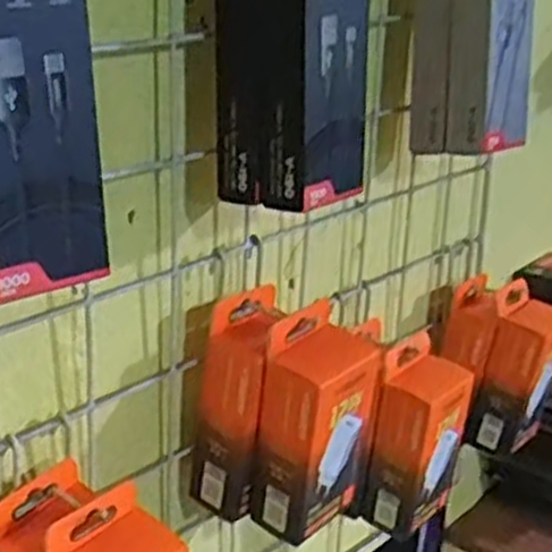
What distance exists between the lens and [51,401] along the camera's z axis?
1.436 ft

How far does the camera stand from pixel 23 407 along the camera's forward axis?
0.425 metres

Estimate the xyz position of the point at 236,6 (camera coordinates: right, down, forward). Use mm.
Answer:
(-19, -124, 428)

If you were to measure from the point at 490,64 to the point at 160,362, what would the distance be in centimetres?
25.6

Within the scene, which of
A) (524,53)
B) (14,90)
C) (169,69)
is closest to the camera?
(14,90)

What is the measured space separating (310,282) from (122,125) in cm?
17.8

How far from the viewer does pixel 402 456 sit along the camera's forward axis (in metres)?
0.575

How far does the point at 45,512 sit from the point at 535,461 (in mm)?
526

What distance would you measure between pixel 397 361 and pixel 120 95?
0.806 feet

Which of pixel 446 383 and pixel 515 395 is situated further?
pixel 515 395

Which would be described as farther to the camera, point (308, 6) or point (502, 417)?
point (502, 417)

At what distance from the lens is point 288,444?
47.5 centimetres

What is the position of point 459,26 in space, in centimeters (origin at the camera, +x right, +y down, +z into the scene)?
(10.5, -14.4, 55.1)

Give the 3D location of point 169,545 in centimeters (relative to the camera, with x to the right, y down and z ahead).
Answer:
(-4.8, 12.2, 40.5)

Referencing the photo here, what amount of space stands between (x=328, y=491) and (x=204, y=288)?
0.129m

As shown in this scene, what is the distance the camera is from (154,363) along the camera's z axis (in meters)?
0.486

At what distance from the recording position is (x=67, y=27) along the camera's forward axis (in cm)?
30.4

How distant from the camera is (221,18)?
1.426 ft

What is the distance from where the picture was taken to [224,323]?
487mm

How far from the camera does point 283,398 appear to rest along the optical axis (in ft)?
1.530

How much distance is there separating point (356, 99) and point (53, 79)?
0.585 ft

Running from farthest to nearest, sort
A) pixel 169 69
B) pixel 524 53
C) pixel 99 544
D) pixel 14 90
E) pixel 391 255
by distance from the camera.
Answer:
pixel 391 255
pixel 524 53
pixel 169 69
pixel 99 544
pixel 14 90

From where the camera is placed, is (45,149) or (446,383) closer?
(45,149)
